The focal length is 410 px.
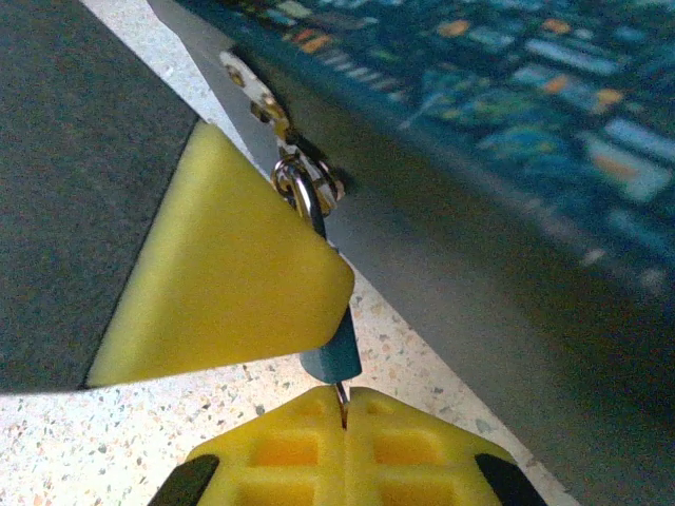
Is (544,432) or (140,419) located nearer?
(544,432)

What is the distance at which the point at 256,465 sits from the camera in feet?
0.221

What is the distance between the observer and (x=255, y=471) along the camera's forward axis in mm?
60

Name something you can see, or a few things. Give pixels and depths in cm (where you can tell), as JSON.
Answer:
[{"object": "key", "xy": [342, 394], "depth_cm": 8.6}, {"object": "padlock", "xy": [332, 354], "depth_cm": 8.3}, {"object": "starry tin", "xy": [506, 95]}]

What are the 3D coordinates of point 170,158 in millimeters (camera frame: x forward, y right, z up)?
(48, -20, 12)

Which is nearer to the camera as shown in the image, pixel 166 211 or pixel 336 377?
pixel 166 211

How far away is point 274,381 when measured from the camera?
140 millimetres

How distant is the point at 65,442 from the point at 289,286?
16.0 cm

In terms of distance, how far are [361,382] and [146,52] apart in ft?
1.028

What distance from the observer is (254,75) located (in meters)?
0.082

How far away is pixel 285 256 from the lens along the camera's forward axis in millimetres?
63

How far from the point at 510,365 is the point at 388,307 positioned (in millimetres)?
64

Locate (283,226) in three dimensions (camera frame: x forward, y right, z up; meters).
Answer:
(0.061, -0.008, 0.005)

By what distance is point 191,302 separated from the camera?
2.04 inches

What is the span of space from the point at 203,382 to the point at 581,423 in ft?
0.415

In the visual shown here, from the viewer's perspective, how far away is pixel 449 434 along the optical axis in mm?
69

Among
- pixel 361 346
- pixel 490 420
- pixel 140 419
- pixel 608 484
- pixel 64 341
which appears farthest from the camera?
pixel 140 419

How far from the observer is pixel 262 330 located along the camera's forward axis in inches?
2.50
